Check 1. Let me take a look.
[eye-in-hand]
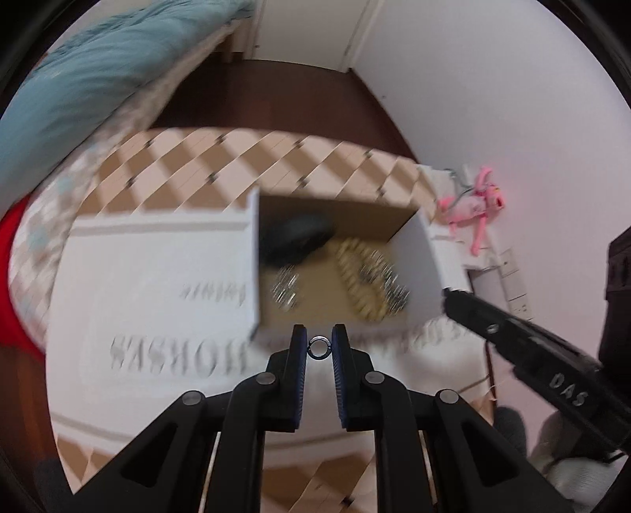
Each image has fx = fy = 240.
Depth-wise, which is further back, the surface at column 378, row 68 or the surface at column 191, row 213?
The surface at column 378, row 68
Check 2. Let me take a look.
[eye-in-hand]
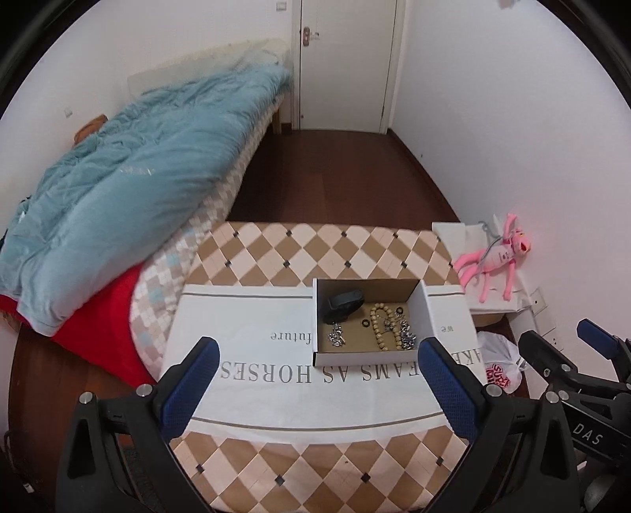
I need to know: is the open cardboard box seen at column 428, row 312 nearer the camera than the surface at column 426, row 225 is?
Yep
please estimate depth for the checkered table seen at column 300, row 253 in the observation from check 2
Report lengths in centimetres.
49.1 centimetres
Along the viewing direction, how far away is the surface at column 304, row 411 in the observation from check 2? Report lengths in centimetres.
30.7 centimetres
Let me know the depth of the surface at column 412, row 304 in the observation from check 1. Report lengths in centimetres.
25.3 centimetres
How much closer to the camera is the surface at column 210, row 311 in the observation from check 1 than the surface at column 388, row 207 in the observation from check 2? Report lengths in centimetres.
112.0 centimetres
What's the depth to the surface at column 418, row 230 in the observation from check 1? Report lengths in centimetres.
24.6 centimetres
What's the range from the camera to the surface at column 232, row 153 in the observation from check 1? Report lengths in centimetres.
29.8 centimetres
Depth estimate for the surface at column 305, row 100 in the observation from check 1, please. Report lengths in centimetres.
123.5 centimetres
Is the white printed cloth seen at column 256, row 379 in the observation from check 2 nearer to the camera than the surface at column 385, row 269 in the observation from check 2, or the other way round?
The white printed cloth seen at column 256, row 379 in the observation from check 2
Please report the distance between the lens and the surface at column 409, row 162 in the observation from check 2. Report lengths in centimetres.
171.6 centimetres
